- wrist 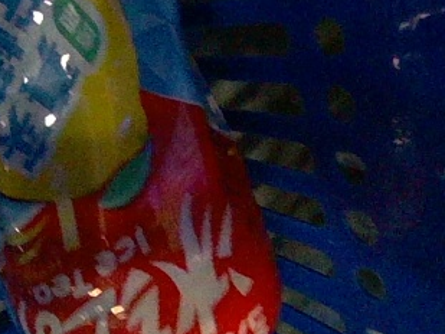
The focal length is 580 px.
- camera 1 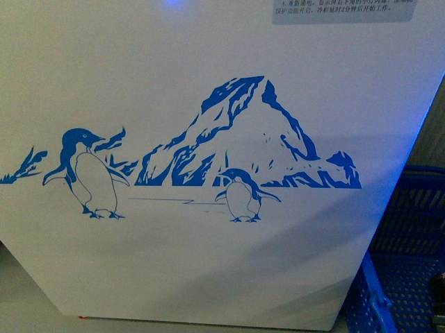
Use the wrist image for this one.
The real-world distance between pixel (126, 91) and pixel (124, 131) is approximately 7mm.
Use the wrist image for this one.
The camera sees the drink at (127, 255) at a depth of 108mm.
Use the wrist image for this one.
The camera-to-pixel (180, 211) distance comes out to 112mm.
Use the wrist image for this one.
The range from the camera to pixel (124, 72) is 103mm.
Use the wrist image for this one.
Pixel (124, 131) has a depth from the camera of 105mm.
